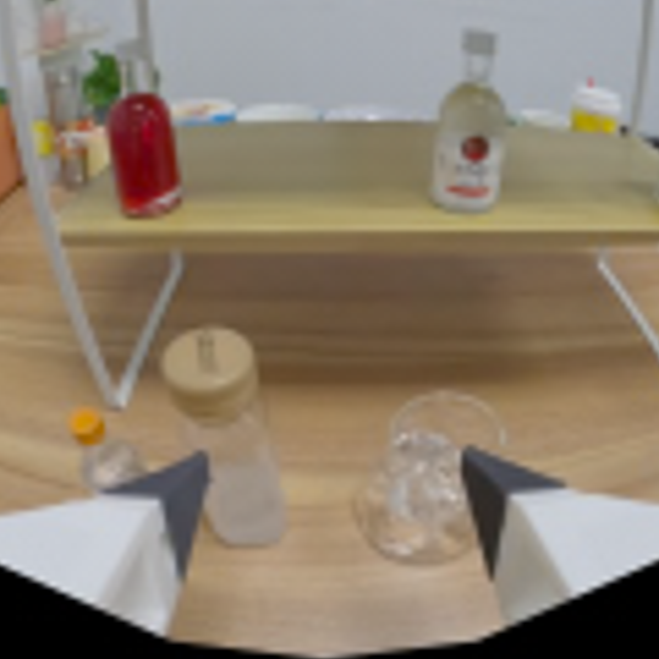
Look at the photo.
Query: Tell me if the point at (156, 35) is farther away than the corked bottle near (227, 436). Yes or no?
Result: Yes.
Query: Depth comparison between the point at (200, 68) and the point at (30, 13): which is farther?
Result: The point at (200, 68).
Query: At what distance from the camera does the point at (2, 370) appear? Round it.
Result: 14 inches.
Query: How far from the camera would you say the point at (551, 469) is? Round it.
Result: 12 inches.
